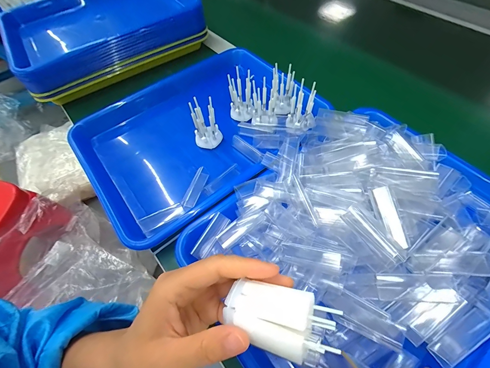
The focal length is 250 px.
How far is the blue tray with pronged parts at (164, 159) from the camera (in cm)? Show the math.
Opposite edges: (79, 163), (271, 67)
Physical size ≈ 31.5 cm
Size in the image = √((271 - 79)² + (163 - 67)²) = 215 px
Depth = focal length · physical size / size in the image = 250 · 31.5 / 215 = 36.6 cm
